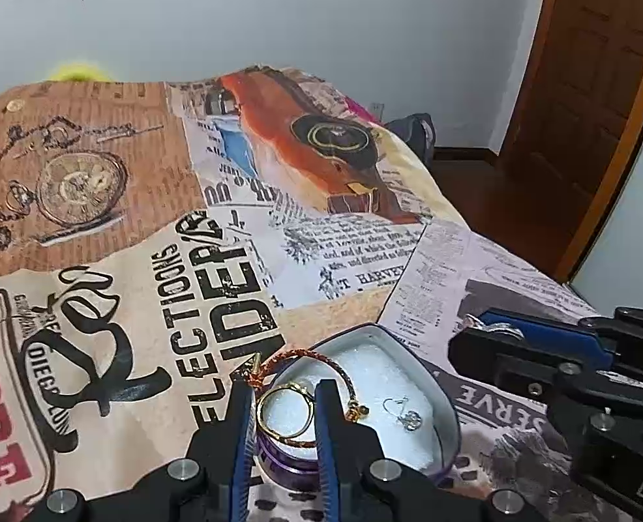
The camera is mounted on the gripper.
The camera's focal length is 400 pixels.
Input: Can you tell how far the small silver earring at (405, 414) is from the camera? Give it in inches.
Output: 7.7 in or so.
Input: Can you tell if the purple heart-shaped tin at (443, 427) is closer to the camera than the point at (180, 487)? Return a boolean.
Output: False
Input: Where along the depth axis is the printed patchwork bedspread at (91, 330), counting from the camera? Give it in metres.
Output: 0.254 m or so.
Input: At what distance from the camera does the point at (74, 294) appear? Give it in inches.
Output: About 10.8 in.
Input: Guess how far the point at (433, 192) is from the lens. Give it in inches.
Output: I'd estimate 26.5 in.
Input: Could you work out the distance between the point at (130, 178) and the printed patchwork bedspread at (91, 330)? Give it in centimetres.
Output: Approximately 28.3 cm.
